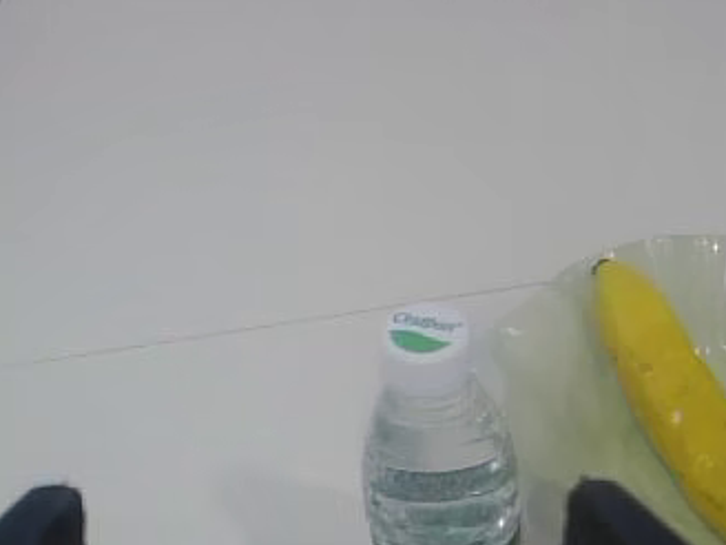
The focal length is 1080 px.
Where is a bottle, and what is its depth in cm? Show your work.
Position in the image: (443, 519)
Edge pixels: (363, 505), (519, 481)
Size in the image = sqrt((519 - 363)^2 + (505 - 481)^2) = 158 px
True size: about 5.8 cm
Distance from the camera = focal length * true size / size in the image = 1080 * 5.8 / 158 = 39.6 cm
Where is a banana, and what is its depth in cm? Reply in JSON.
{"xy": [698, 419], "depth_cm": 49.6}
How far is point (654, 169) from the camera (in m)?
0.693
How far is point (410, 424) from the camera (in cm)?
37.3
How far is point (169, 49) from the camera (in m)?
0.920
